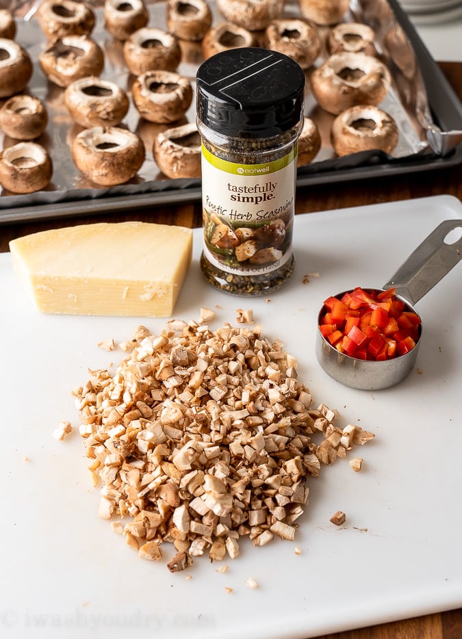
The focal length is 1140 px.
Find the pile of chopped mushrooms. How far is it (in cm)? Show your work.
Position in the image: (204, 441)
Edge pixels: (83, 439), (369, 439)
Size in pixels = 369 - 83 = 286 px
Actual size ≈ 13.1 cm
Depth = focal length · actual size / size in pixels = 1140 · 13.1 / 286 = 52.2 cm
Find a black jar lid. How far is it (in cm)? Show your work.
Position in the image: (249, 92)
Edge pixels: (197, 92), (304, 92)
Size in pixels = 304 - 197 = 107 px
Actual size ≈ 5.0 cm
Depth = focal length · actual size / size in pixels = 1140 · 5.0 / 107 = 53.3 cm
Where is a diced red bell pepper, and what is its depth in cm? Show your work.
Position in the image: (369, 324)
Edge pixels: (320, 317), (419, 332)
Size in pixels = √((419 - 320)² + (332 - 317)²) = 100 px
Actual size ≈ 4.8 cm
Depth = focal length · actual size / size in pixels = 1140 · 4.8 / 100 = 54.7 cm
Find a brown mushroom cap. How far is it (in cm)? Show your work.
Position in the image: (350, 81)
Edge pixels: (311, 87), (389, 75)
Size in pixels = √((389 - 311)² + (87 - 75)²) = 79 px
Actual size ≈ 4.9 cm
Depth = focal length · actual size / size in pixels = 1140 · 4.9 / 79 = 70.7 cm
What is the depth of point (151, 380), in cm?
54.3
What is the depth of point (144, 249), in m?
0.592
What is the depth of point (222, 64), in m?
0.541
